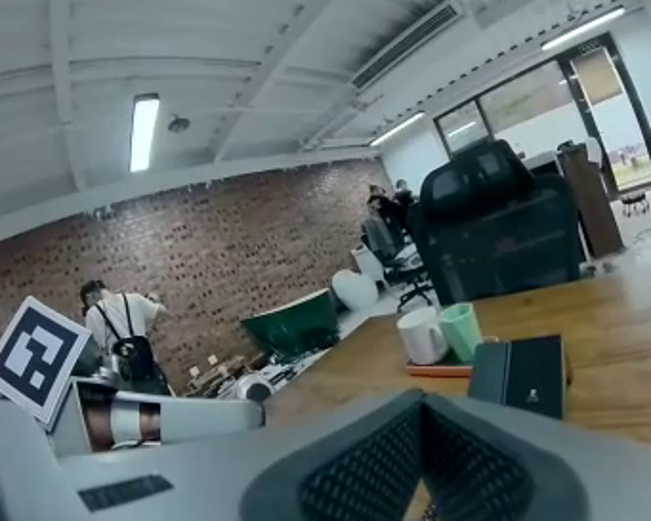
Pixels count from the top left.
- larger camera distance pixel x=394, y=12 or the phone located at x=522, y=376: pixel x=394, y=12
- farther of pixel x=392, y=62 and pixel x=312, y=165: pixel x=312, y=165
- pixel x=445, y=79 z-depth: 3.6 metres
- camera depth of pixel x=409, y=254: 2.9 metres
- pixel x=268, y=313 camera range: 3.3 metres
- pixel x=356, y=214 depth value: 4.9 metres
